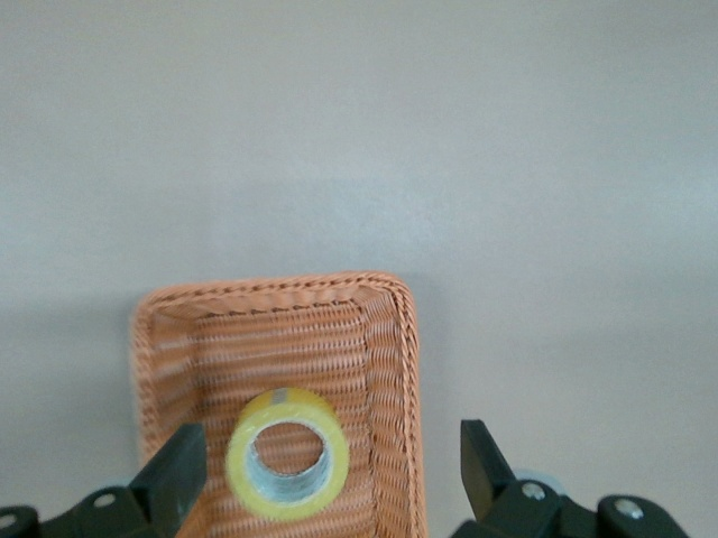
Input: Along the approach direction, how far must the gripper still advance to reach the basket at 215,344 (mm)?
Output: 260 mm
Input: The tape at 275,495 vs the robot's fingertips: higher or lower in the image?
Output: lower
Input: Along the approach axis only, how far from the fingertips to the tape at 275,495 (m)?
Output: 0.222 m
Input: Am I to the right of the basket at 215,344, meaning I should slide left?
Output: yes
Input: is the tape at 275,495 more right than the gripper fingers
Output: no
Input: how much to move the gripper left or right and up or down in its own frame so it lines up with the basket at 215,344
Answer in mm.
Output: left: 130 mm / down: 43 mm
